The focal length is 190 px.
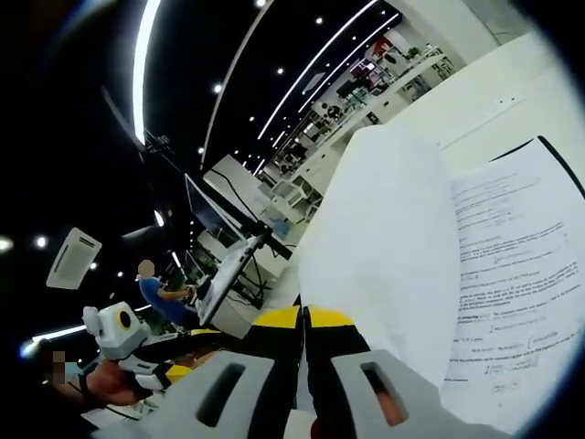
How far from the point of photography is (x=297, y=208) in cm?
347.7

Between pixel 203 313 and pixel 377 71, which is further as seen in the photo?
pixel 377 71

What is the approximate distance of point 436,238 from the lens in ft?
0.605

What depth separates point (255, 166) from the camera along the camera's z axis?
5.501 meters

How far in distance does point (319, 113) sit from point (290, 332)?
6262mm

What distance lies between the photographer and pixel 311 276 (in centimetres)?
39.5

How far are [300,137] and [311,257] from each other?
18.218 feet

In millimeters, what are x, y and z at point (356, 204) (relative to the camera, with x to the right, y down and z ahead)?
(142, -49, 470)

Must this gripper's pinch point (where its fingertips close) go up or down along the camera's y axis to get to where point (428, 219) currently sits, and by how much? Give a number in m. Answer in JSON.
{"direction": "up", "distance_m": 0.067}

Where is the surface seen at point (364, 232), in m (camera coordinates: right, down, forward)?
(0.120, 0.016, 0.345)

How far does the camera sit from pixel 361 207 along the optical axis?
43.1cm

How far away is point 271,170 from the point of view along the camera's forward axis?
5.451m

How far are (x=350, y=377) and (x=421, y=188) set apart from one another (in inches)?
12.45

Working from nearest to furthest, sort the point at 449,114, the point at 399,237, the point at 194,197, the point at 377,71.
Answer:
the point at 399,237, the point at 449,114, the point at 194,197, the point at 377,71

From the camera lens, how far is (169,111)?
218.5 cm

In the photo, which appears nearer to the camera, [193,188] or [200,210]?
[193,188]

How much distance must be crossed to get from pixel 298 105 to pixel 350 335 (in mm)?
6422

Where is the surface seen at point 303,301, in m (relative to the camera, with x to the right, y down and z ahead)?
(0.008, 0.145, 0.344)

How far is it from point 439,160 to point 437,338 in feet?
1.005

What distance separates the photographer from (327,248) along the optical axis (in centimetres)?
42.8

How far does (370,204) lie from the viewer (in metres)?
0.404

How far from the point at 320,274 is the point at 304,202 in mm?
3083

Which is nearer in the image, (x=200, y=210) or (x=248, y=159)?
(x=200, y=210)

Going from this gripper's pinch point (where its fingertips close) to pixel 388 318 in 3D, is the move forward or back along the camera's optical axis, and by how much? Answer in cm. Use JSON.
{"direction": "forward", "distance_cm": 4.6}

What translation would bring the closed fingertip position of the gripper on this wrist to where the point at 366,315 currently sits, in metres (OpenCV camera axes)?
(0.074, 0.047, 0.075)

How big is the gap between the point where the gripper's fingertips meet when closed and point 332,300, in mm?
171

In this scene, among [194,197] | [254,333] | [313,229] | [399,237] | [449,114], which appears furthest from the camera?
[313,229]
